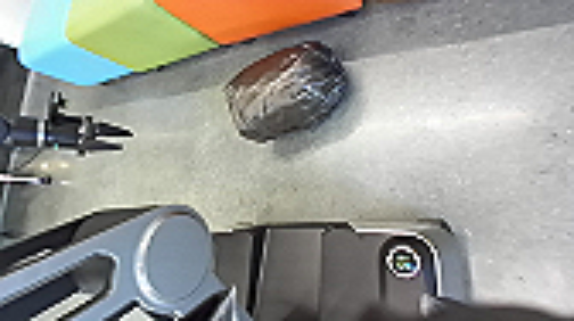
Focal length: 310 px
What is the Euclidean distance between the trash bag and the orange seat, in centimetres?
~32.6cm
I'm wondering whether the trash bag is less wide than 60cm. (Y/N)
Y
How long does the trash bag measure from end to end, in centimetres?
~34.8cm
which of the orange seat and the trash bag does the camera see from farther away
the orange seat
